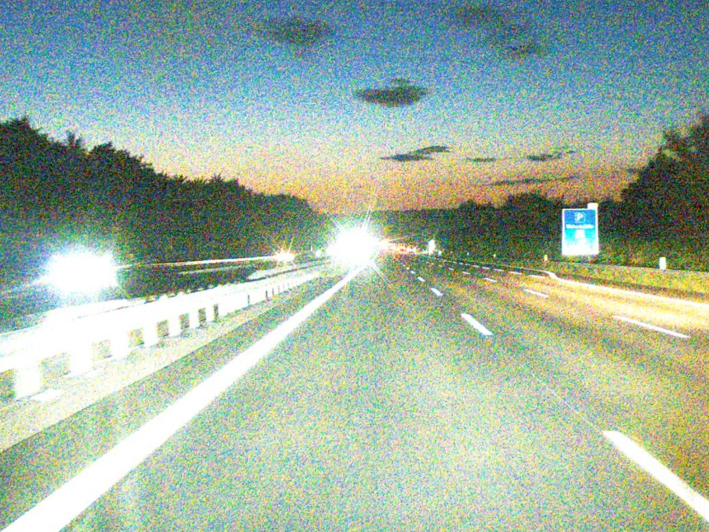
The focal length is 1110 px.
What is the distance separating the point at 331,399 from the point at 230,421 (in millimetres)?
1829

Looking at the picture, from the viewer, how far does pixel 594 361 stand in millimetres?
15520

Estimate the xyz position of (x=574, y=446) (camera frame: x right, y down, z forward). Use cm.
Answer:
(175, 137, 876)

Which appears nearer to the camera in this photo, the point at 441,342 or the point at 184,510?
the point at 184,510

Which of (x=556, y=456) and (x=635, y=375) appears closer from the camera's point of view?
(x=556, y=456)

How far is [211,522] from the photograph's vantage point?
248 inches

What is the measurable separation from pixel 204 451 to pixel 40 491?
5.44 feet

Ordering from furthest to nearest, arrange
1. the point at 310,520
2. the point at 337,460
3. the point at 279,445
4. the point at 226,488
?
the point at 279,445, the point at 337,460, the point at 226,488, the point at 310,520

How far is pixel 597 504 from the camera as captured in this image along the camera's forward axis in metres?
6.74

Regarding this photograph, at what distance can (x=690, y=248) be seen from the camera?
186 feet

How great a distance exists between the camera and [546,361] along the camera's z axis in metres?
15.5

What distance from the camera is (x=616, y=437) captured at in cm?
909

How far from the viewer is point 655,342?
1887 centimetres

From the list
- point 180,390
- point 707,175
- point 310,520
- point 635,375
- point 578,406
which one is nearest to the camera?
point 310,520

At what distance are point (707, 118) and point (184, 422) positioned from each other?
49.2 m

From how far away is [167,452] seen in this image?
28.3ft

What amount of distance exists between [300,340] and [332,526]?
12522mm

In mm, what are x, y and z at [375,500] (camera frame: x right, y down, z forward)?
(133, 1388, 6911)

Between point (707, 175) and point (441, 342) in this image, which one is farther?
point (707, 175)

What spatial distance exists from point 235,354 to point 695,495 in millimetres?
10235

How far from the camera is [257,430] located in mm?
9538

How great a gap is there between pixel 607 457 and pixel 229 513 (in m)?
3.14

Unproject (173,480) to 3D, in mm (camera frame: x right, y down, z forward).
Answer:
(-1205, 1363, 7472)
